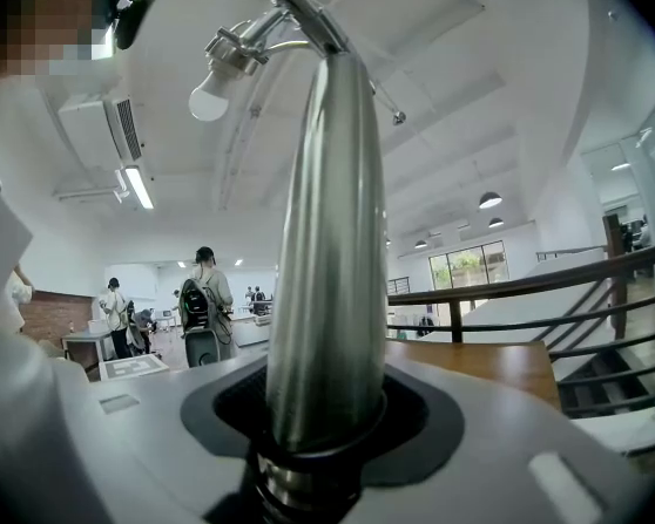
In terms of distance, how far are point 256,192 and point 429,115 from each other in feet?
12.530

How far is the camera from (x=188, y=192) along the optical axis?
9.928ft

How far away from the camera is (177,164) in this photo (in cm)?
227.0

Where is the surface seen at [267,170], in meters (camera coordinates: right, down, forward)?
(-1.200, -1.833, 3.249)

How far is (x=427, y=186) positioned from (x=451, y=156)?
3.909ft

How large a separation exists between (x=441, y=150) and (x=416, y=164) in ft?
2.138

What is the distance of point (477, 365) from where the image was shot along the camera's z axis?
0.505 m

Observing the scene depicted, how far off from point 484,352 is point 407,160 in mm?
4018

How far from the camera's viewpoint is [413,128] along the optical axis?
8.331ft

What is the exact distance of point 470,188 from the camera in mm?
4074

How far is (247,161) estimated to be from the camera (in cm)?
285.9

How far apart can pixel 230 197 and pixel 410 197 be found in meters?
4.739

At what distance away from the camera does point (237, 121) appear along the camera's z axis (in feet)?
5.830

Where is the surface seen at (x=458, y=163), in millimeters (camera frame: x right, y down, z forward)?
(3037, -2323, 3319)

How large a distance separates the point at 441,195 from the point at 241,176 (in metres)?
5.303

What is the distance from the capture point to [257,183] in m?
3.581

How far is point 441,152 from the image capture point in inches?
122.13

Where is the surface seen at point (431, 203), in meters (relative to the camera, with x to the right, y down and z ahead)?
(3.276, -1.876, 5.048)
